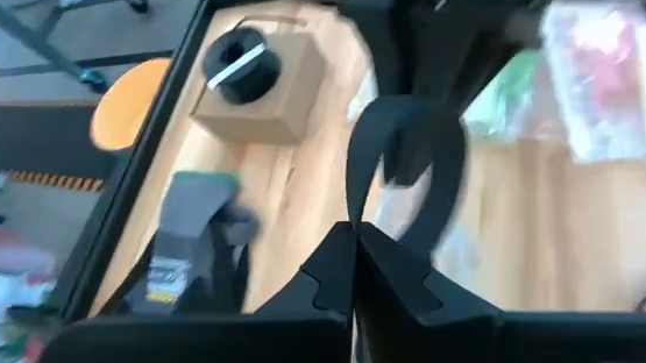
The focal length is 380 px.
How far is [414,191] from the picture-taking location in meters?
0.32

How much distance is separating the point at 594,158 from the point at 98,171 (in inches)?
77.87

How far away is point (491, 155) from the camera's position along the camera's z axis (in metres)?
0.31

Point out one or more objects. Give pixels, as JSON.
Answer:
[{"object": "wide black rubber band", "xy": [406, 166]}]

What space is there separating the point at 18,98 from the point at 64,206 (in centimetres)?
114.4

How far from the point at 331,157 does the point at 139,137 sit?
9.48 inches

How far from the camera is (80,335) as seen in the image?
0.03 metres

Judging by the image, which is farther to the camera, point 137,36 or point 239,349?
point 137,36

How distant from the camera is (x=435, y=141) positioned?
156 mm

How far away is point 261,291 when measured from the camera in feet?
1.08

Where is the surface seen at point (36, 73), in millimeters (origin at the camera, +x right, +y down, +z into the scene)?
(-1867, -703, 2415)

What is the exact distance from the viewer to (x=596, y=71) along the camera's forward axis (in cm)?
28.4

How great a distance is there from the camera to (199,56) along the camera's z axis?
1.643 feet

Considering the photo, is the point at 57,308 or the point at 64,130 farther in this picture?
the point at 64,130

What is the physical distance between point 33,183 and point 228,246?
2126 millimetres

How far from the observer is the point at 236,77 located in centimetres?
33.3

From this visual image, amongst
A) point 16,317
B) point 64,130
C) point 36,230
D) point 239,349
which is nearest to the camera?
point 239,349

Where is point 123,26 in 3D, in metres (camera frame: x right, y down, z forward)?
(-1.233, -0.964, 2.300)
